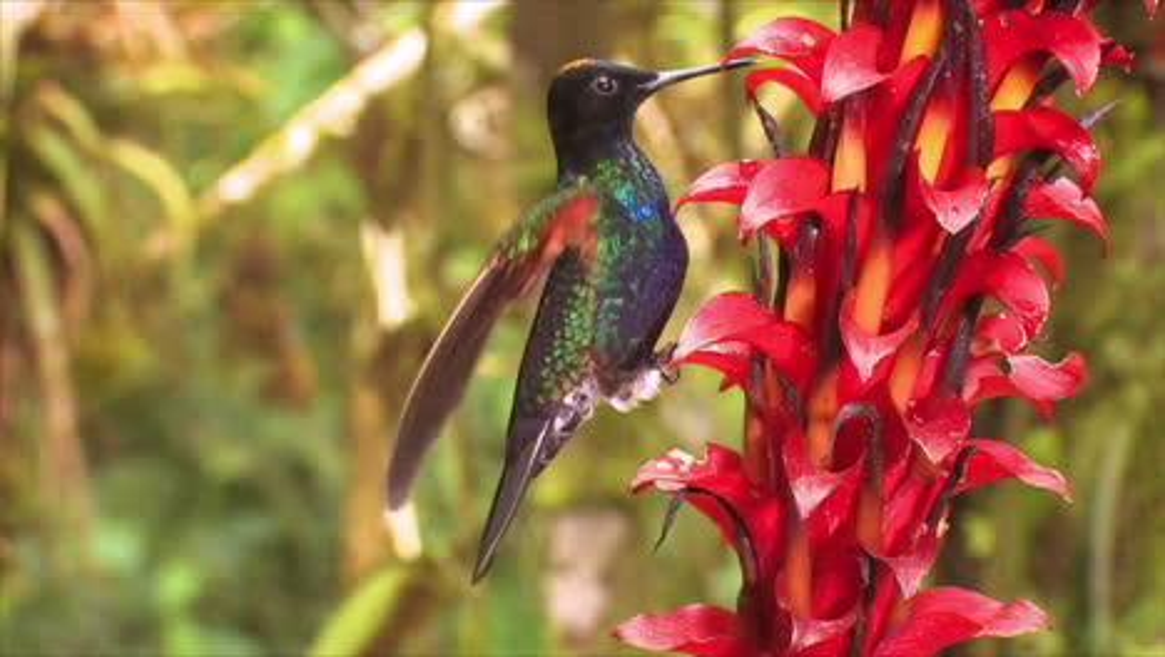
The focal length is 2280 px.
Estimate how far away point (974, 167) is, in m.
0.336
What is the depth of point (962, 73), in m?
0.336
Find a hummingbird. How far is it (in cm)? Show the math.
Pixel: (581, 289)
Endpoints: (476, 578), (655, 75)
Span in pixels = √((655 - 476)² + (578 - 75)²) = 534 px
Physical span ≈ 9.3 cm
Depth = focal length × physical span / span in pixels = 2280 × 9.3 / 534 = 39.7 cm
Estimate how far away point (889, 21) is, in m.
0.341
